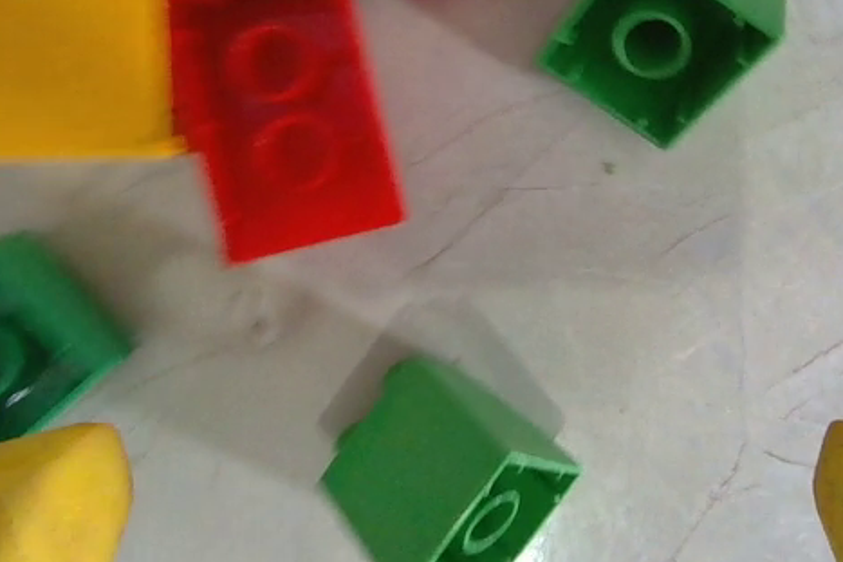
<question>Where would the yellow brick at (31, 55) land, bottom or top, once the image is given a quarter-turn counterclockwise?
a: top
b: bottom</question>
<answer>b</answer>
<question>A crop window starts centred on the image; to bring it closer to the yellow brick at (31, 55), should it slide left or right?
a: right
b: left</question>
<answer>b</answer>
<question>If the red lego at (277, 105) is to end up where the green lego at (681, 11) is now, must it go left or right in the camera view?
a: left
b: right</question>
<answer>b</answer>
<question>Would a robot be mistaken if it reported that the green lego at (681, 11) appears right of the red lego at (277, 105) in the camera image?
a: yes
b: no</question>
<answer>b</answer>
